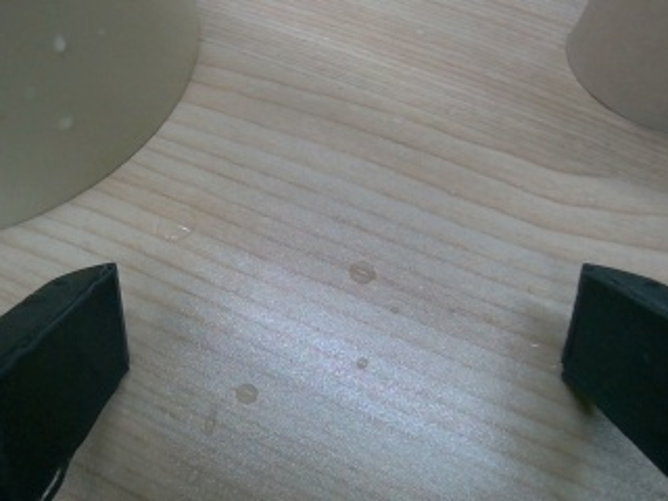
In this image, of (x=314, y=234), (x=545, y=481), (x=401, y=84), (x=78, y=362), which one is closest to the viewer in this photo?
(x=78, y=362)

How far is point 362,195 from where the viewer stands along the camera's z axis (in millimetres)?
116

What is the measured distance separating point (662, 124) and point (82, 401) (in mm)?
152

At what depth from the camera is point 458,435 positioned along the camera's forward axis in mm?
92

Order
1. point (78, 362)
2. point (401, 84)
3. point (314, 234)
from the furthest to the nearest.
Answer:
point (401, 84) → point (314, 234) → point (78, 362)

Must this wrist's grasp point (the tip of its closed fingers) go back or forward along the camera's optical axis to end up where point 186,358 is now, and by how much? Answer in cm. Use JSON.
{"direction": "back", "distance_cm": 1.8}

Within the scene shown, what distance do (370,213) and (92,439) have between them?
0.078 meters

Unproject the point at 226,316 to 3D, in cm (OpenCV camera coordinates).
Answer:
(-2.4, 1.5, 10.0)

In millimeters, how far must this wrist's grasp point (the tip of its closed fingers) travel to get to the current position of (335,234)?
11

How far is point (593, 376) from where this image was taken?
0.080m

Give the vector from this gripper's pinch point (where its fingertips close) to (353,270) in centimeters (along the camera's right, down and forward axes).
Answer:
(0.3, -0.2, -0.6)

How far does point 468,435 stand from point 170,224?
8.2 centimetres

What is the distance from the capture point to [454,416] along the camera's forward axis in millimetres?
93

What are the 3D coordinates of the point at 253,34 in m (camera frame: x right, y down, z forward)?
(-0.025, -0.068, 0.141)

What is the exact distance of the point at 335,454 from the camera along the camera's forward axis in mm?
89

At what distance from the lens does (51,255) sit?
104 millimetres

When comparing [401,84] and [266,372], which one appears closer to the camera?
[266,372]

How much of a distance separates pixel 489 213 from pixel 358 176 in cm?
3.4

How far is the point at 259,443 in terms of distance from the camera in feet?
0.291

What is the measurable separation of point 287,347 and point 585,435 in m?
0.063

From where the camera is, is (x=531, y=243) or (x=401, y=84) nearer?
(x=531, y=243)

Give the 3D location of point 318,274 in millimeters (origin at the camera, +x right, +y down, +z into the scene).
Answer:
(-4, 6, 106)

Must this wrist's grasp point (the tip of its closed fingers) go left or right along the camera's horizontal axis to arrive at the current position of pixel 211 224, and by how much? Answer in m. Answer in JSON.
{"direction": "left", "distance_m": 0.031}

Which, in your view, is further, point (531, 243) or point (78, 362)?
point (531, 243)

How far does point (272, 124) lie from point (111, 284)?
0.224 feet

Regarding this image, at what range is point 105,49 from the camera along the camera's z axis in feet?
0.306

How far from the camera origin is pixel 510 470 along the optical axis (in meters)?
0.090
